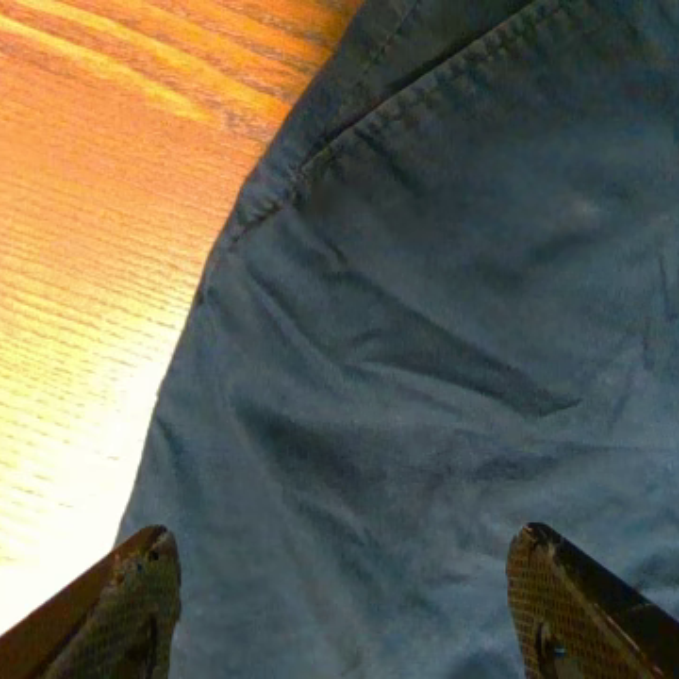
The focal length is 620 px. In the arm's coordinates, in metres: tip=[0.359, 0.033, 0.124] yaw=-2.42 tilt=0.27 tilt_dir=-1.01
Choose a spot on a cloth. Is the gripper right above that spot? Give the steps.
Cloth: pixel (530, 323)
Where the gripper would land: (327, 362)
Gap right in the picture ≈ 0.075 m
Gap up in the picture ≈ 0.015 m
Picture right, in the arm's axes = (cos(yaw), sin(yaw)) = (cos(-2.42), sin(-2.42)) = (-0.751, -0.661)
Picture up, in the arm's axes = (-sin(yaw), cos(yaw)) = (0.661, -0.751)
Move = gap right × picture right + gap up × picture up = 0.075 × (-0.751, -0.661) + 0.015 × (0.661, -0.751) = (-0.046, -0.061) m
Target = tip + move = (0.359, 0.033) + (-0.046, -0.061) = (0.313, -0.028) m
Length of the move = √((-0.046)² + (-0.061)²) = 0.076 m
Lined up (within 0.02 m)? 0.076 ≥ 0.02, so no
